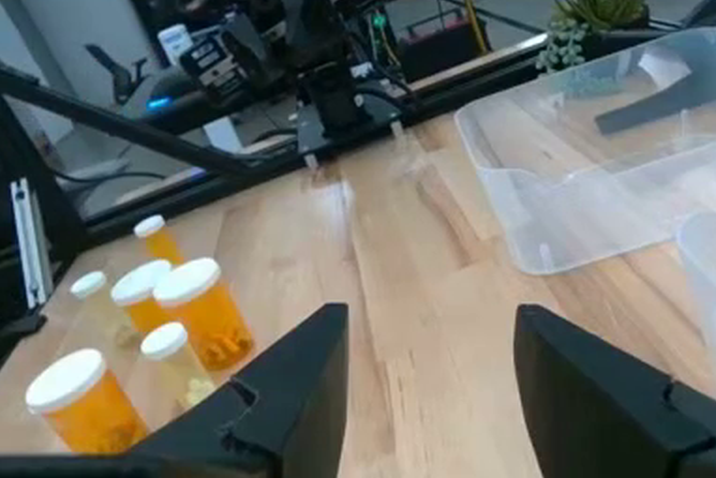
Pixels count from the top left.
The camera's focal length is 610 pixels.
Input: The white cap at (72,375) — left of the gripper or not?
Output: yep
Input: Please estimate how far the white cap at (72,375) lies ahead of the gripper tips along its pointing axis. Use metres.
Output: 0.193 m.
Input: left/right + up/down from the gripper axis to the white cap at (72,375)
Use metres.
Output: Left 0.186 m, down 0.145 m.
